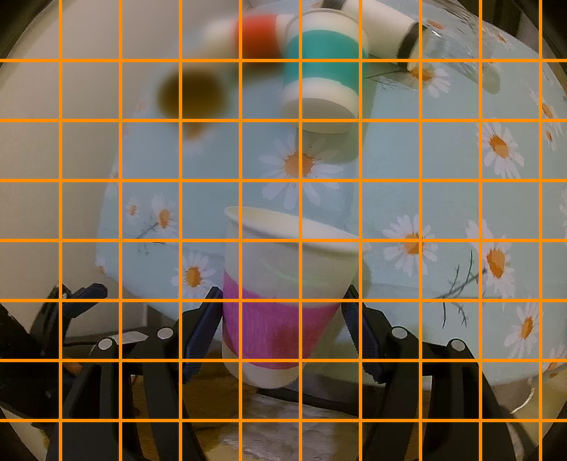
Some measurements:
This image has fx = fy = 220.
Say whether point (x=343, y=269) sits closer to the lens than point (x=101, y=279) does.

yes

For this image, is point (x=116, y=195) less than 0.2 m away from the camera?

no

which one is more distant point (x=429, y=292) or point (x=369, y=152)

point (x=369, y=152)

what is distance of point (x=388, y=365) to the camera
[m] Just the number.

0.060

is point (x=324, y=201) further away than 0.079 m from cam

yes

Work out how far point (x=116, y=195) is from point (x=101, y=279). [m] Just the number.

0.486

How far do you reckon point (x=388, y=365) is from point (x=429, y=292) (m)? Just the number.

0.085

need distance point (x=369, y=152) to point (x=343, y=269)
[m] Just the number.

0.104

